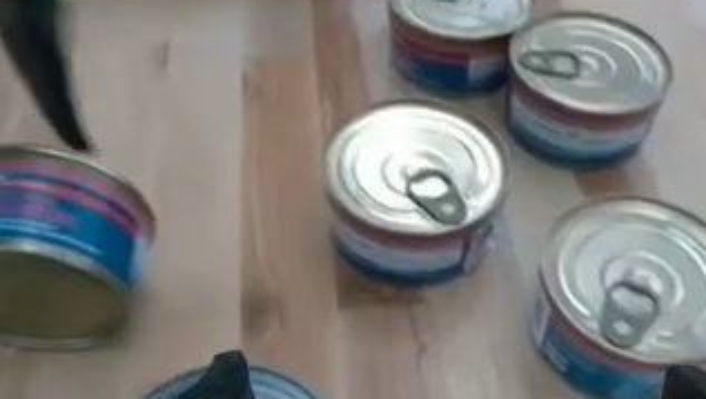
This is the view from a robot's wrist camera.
For this photo, is the point at (128,67) or the point at (96,290) closer to the camera?
[A] the point at (96,290)
[B] the point at (128,67)
A
Along the viewing direction, how far away is the point at (96,281)?
[A] 6 inches
[B] 11 inches
B
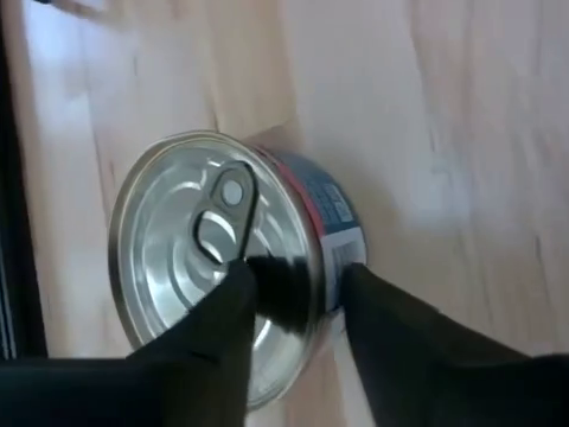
For this photo, is the point at (436,382) or the point at (20,104) closer to the camera?
[A] the point at (436,382)
[B] the point at (20,104)
A
Along the viewing direction, how far away is the point at (564,102)?
[A] 1 inch
[B] 2 inches
[C] 4 inches
[D] 3 inches
C
